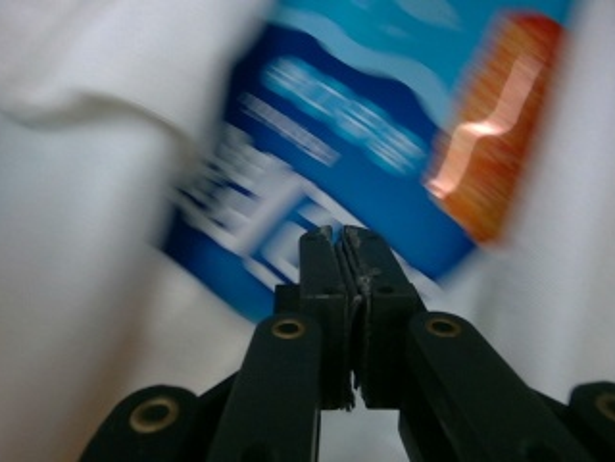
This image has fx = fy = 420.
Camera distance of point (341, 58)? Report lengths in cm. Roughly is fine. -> 15 centimeters
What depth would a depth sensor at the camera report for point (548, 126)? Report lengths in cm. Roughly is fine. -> 14 centimeters
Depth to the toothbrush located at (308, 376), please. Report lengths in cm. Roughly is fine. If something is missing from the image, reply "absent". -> absent
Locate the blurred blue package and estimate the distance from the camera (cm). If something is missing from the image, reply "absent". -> (360, 153), 14 centimeters
